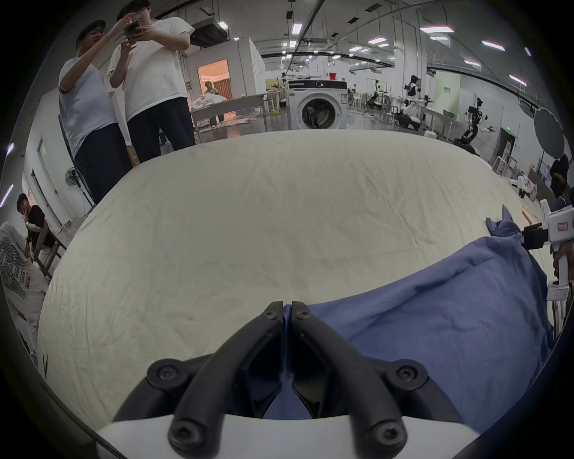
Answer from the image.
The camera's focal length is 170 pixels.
farther item, pixel (222, 112) vs pixel (296, 229):
pixel (222, 112)
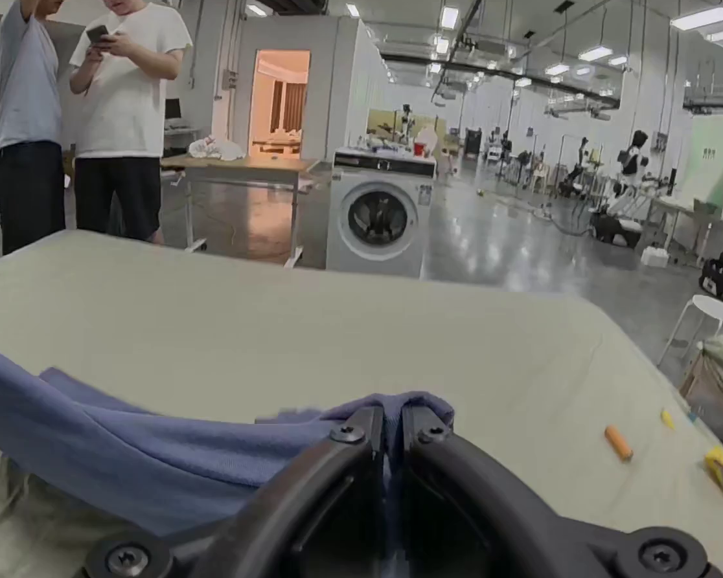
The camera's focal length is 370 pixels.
farther item, pixel (628, 194) vs pixel (580, 31):
pixel (580, 31)
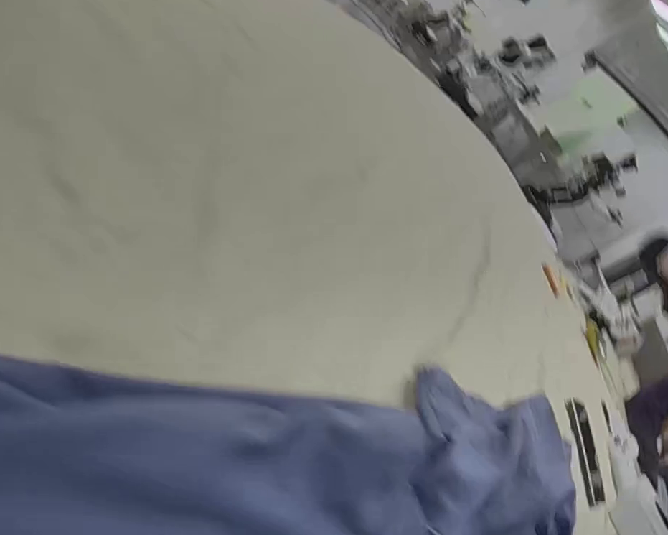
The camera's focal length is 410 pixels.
farther item, pixel (430, 312) vs pixel (82, 243):
pixel (430, 312)
